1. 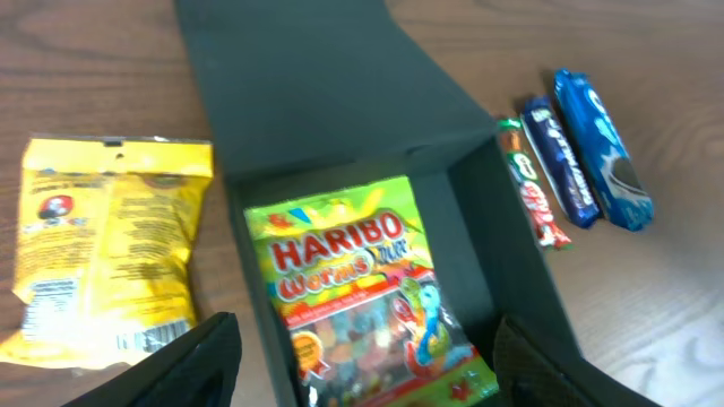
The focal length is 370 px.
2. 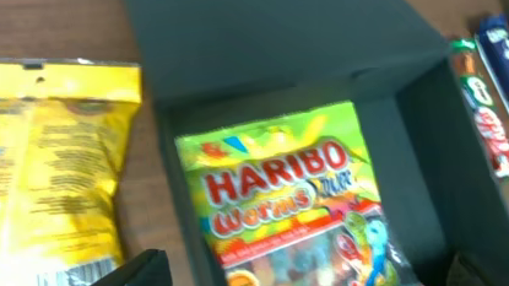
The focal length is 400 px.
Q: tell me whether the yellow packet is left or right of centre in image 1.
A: Left
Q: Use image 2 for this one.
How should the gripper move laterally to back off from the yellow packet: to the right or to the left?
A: Right
